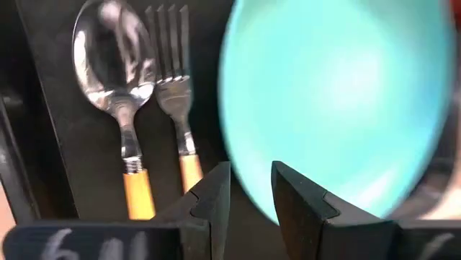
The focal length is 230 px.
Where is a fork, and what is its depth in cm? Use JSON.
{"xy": [173, 87], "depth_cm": 15.5}
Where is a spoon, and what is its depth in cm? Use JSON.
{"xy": [111, 42], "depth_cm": 13.6}
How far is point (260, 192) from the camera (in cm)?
16.8
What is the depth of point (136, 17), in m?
0.139
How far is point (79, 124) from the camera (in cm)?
13.5
